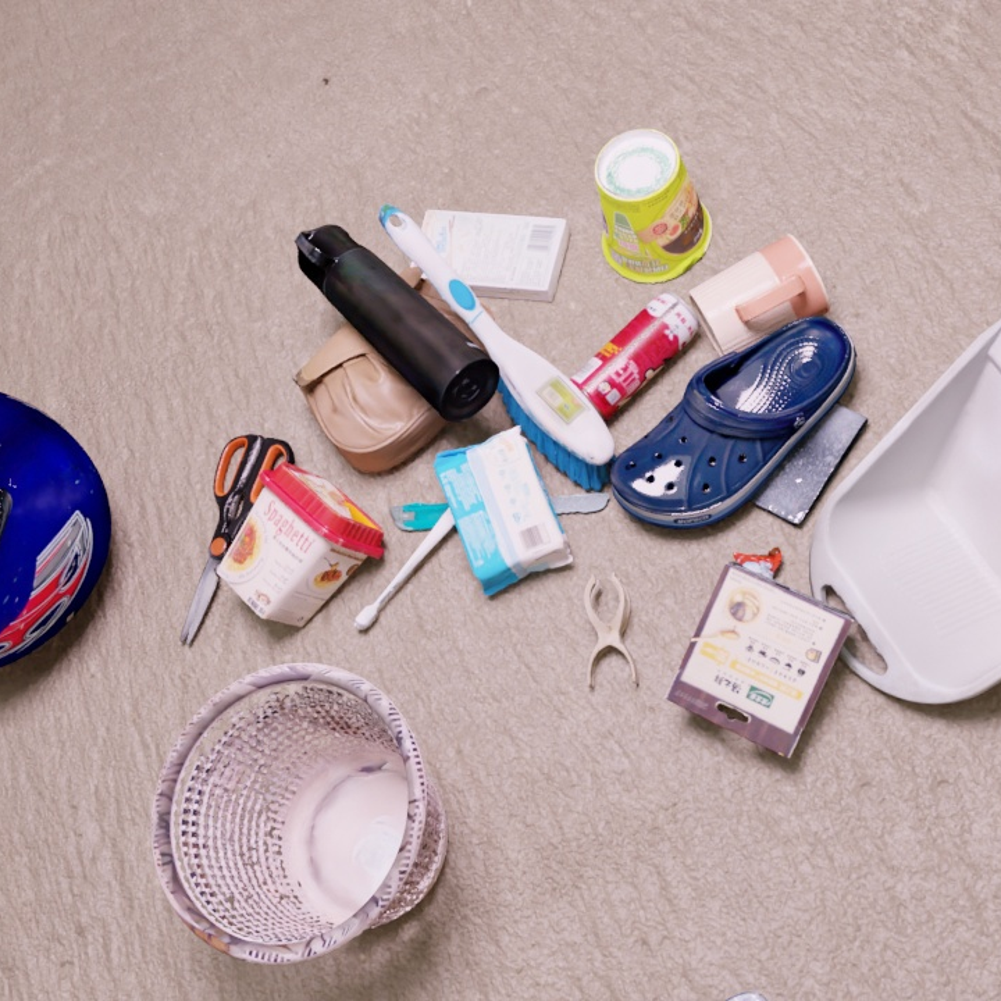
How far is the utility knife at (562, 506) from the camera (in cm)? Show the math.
Edge pixels: (391, 518), (607, 506)
True size across the view ≈ 20.6 cm
Size in the image = sqrt((607 - 391)^2 + (518 - 506)^2) = 216 px
Focal length ≈ 1280 px
Distance = focal length * true size / size in the image = 1280 * 20.6 / 216 = 122.1 cm
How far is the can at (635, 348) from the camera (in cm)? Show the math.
Edge pixels: (589, 400), (689, 306)
True size across the view ≈ 13.0 cm
Size in the image = sqrt((689 - 589)^2 + (400 - 306)^2) = 137 px
Distance = focal length * true size / size in the image = 1280 * 13.0 / 137 = 121.5 cm
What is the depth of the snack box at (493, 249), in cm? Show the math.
Edge pixels: (417, 220), (568, 230)
True size across the view ≈ 15.6 cm
Size in the image = sqrt((568 - 417)^2 + (230 - 220)^2) = 151 px
Distance = focal length * true size / size in the image = 1280 * 15.6 / 151 = 132.2 cm
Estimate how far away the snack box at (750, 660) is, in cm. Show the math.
Edge pixels: (792, 589), (726, 729)
True size across the view ≈ 12.8 cm
Size in the image = sqrt((792 - 726)^2 + (729 - 589)^2) = 155 px
Distance = focal length * true size / size in the image = 1280 * 12.8 / 155 = 105.7 cm
